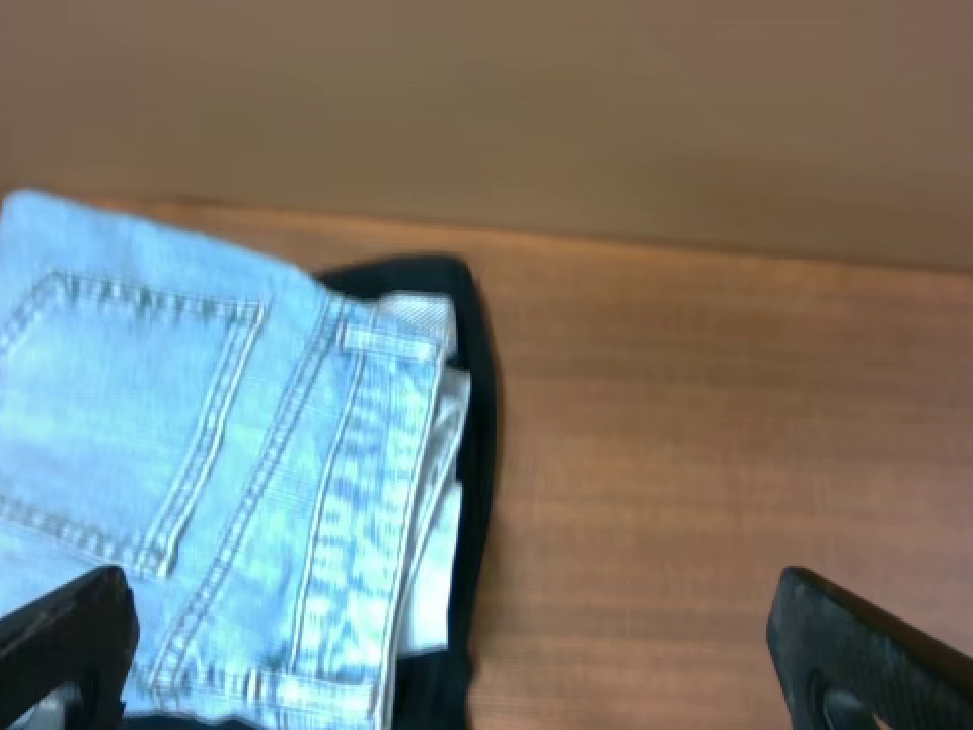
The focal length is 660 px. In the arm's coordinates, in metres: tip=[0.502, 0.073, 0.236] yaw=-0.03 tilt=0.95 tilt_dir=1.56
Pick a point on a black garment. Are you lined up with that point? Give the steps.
Black garment: pixel (436, 676)
Spot straight below the gripper: (467, 683)
Error right in the picture ~ -0.013 m
Error up in the picture ~ 0.002 m
Picture right, in the arm's axes = (cos(yaw), sin(yaw)) = (cos(-0.03), sin(-0.03)) = (1.000, -0.030)
Picture up, in the arm's axes = (-sin(yaw), cos(yaw)) = (0.030, 1.000)
Move = error right * picture right + error up * picture up = -0.013 * (1.000, -0.030) + 0.002 * (0.030, 1.000) = (-0.013, 0.002) m
Goal = tip + move = (0.502, 0.073) + (-0.013, 0.002) = (0.489, 0.075) m
Distance to move = sqrt((-0.013)**2 + 0.002**2) = 0.013 m
Lined up (within 0.02 m)? 0.013 < 0.02, so yes
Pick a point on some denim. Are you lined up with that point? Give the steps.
Denim: pixel (175, 416)
Spot straight below the gripper: (467, 683)
Error right in the picture ~ -0.132 m
Error up in the picture ~ 0.106 m
Picture right, in the arm's axes = (cos(yaw), sin(yaw)) = (cos(-0.03), sin(-0.03)) = (1.000, -0.030)
Picture up, in the arm's axes = (-sin(yaw), cos(yaw)) = (0.030, 1.000)
Move = error right * picture right + error up * picture up = -0.132 * (1.000, -0.030) + 0.106 * (0.030, 1.000) = (-0.129, 0.110) m
Goal = tip + move = (0.502, 0.073) + (-0.129, 0.110) = (0.373, 0.183) m
Distance to move = sqrt((-0.129)**2 + 0.110**2) = 0.170 m
Lined up (within 0.02 m)? 0.170 >= 0.02, so no
